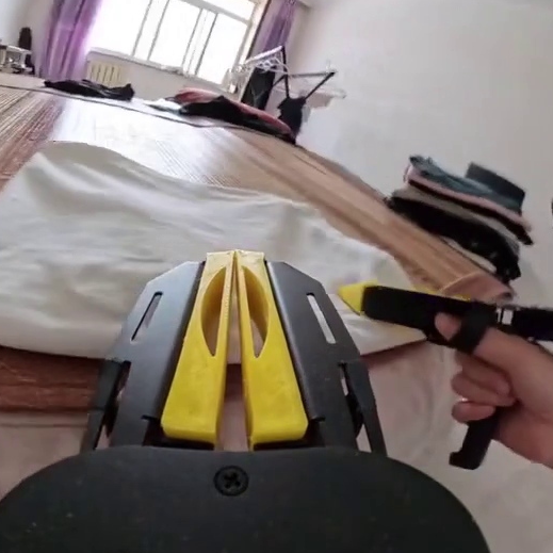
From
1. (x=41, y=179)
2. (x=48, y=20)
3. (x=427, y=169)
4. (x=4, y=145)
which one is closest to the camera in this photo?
(x=41, y=179)

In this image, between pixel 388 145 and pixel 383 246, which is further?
pixel 388 145

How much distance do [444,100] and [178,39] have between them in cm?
463.8

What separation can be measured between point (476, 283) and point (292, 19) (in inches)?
256.09

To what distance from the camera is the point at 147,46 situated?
4.076 meters

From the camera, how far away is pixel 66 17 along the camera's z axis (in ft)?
9.258

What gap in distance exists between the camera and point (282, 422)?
0.229 ft

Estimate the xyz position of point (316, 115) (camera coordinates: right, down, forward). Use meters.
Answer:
(0.718, -2.563, 4.428)

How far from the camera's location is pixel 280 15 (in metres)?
4.550

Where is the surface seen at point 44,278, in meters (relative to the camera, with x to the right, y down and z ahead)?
(-0.172, 0.004, 0.181)

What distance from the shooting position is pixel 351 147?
13.084 feet

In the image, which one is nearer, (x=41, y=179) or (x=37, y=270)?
(x=37, y=270)

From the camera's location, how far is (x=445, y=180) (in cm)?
106.2

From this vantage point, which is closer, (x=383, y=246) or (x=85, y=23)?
(x=383, y=246)

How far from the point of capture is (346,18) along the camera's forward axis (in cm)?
392.1

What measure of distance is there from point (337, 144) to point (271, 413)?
4.651m

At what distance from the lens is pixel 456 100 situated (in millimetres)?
2796

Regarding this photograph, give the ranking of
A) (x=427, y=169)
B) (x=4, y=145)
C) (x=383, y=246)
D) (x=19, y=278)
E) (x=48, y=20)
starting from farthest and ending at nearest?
(x=48, y=20), (x=427, y=169), (x=383, y=246), (x=4, y=145), (x=19, y=278)

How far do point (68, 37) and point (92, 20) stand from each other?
0.483m

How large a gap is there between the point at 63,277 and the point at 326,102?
4745mm

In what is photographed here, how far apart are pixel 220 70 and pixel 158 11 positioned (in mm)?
1696

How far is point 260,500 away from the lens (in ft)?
0.154

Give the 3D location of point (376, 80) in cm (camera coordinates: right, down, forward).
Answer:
(151.5, -271.2, 362.0)
